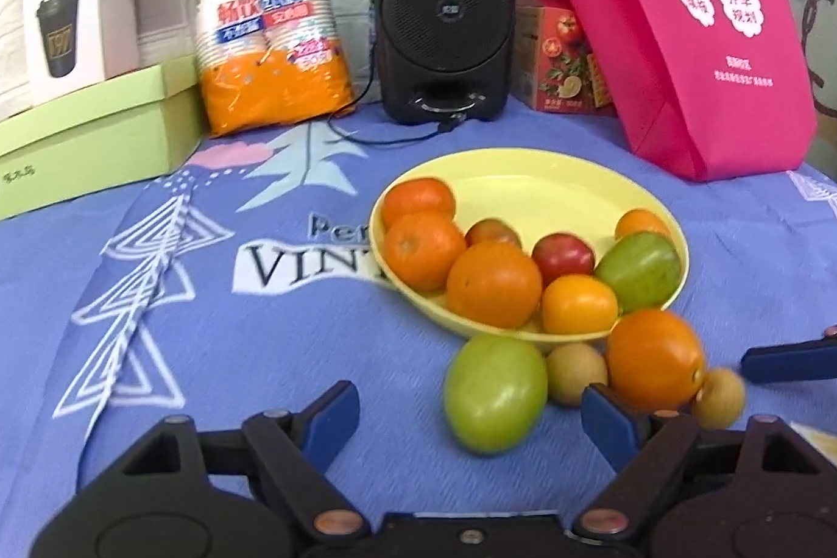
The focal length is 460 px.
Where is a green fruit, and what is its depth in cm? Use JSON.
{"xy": [494, 393], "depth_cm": 14.9}
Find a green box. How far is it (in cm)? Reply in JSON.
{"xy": [136, 126], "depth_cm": 27.6}
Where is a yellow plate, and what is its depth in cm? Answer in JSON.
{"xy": [542, 192], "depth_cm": 31.5}
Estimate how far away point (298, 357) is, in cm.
18.0
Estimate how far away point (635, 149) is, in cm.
37.0
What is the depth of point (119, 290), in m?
0.198
